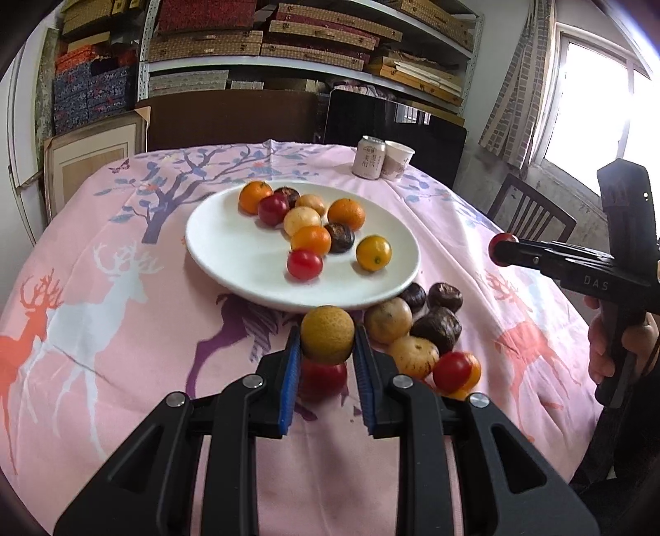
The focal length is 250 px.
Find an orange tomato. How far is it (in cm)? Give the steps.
Pixel: (255, 190)
Endpoints: (243, 210), (264, 181)
Size in pixels = √((264 − 243)² + (210 − 181)²) = 36 px
Real size ≈ 4.5 cm
Depth = focal length × real size ÷ size in pixels = 250 × 4.5 ÷ 36 = 31.2 cm
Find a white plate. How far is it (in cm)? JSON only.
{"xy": [241, 254], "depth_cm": 25.2}
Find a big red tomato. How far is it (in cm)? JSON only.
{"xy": [321, 382], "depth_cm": 16.0}
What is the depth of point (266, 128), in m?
1.046
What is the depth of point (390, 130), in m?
1.176
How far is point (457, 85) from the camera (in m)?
1.159
